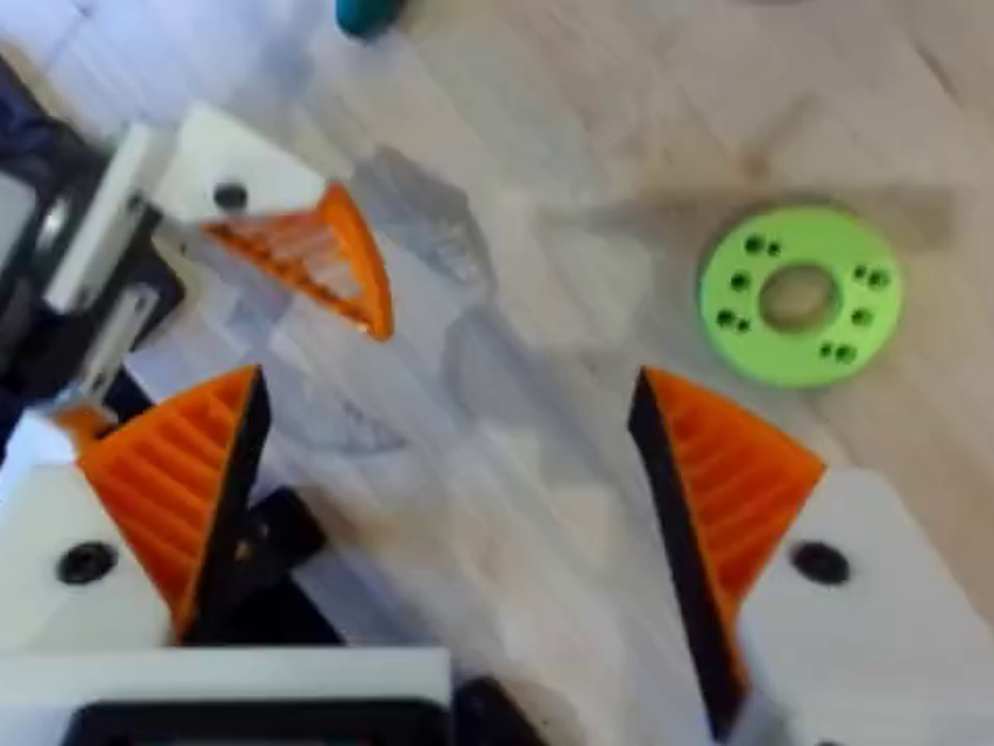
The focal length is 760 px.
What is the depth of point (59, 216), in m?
0.247
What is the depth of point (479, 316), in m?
0.424
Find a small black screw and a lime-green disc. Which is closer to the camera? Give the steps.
Small black screw: at (821, 562), depth: about 12.2 cm
Lime-green disc: at (790, 237), depth: about 36.0 cm
Comparison: 12.2 < 36.0
Closer: small black screw
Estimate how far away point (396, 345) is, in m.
0.439
